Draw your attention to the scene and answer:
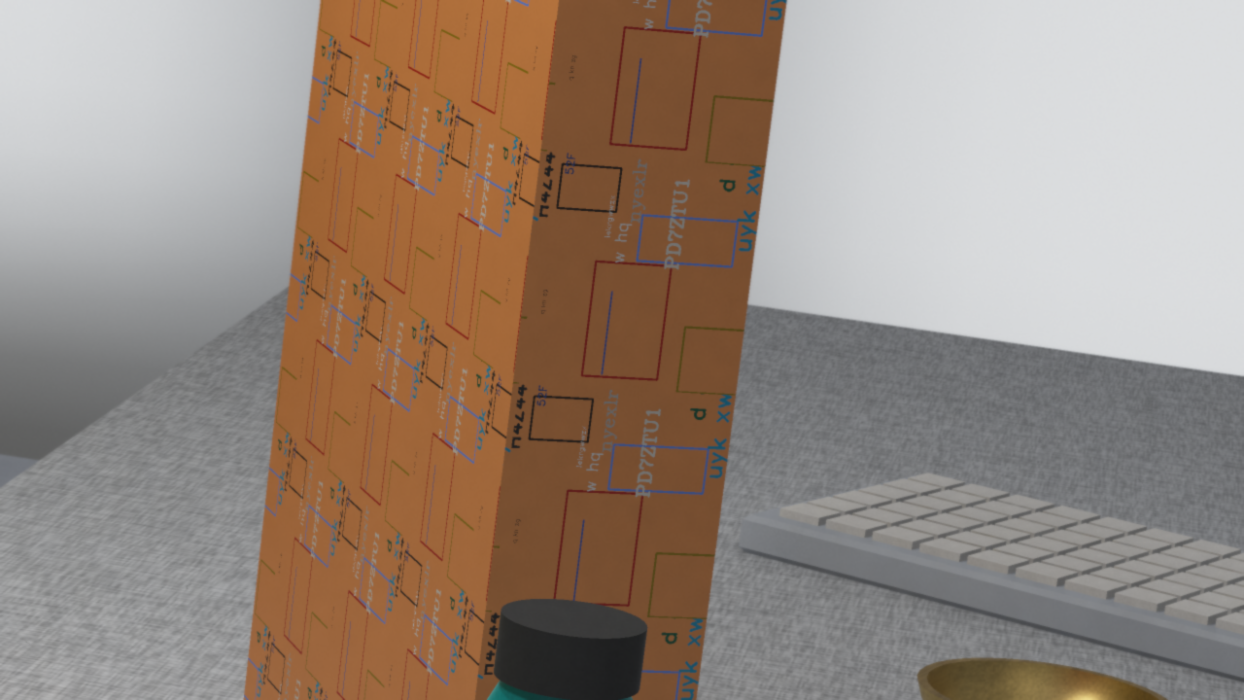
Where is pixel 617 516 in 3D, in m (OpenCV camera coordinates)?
(-0.001, 0.039, 0.997)

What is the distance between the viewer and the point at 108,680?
1263 mm

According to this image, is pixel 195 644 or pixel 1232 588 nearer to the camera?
pixel 195 644

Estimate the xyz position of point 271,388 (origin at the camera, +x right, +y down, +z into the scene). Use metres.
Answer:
(-0.140, 0.015, 1.713)

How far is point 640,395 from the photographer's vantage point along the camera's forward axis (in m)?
0.992

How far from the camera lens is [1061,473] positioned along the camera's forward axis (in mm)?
1739

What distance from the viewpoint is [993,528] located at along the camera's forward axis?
1540 millimetres

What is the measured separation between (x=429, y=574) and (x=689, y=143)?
0.422 feet

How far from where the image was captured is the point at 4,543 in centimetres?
140.9

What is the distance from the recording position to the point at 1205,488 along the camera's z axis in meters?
1.745

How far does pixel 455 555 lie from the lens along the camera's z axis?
1014 mm

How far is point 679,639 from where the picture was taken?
1.008 metres

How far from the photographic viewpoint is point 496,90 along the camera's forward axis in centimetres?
100.4

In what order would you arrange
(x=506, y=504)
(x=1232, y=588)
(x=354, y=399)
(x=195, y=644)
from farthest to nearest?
(x=1232, y=588) → (x=195, y=644) → (x=354, y=399) → (x=506, y=504)

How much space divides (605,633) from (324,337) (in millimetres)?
282

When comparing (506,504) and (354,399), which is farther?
(354,399)

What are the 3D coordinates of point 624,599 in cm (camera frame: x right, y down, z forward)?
(0.1, 5.8, 100.2)

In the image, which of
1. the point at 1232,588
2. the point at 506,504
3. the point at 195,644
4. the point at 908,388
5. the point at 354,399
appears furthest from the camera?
the point at 908,388

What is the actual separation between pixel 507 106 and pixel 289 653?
21.2 centimetres

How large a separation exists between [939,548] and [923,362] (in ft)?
1.515

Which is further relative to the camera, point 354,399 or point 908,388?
point 908,388

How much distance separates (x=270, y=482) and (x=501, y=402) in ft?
0.642

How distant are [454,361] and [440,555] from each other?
1.83 inches
